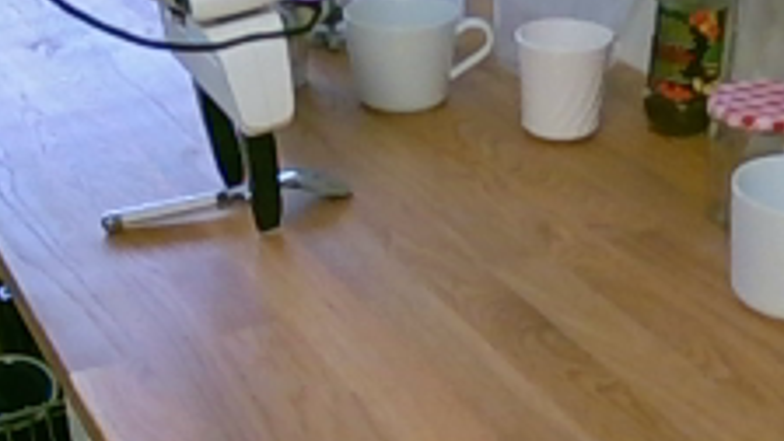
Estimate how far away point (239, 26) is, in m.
0.872
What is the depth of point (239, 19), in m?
0.876
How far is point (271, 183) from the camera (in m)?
0.972
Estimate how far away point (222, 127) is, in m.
1.036
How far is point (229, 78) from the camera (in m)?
0.875
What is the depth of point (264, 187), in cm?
97.2
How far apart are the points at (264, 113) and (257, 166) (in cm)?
7.0
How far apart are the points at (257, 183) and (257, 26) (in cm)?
12.9
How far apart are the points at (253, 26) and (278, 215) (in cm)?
16.1
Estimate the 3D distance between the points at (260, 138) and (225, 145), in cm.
11.0
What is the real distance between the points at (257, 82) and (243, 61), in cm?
1.6
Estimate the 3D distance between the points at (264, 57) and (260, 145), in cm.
8.3
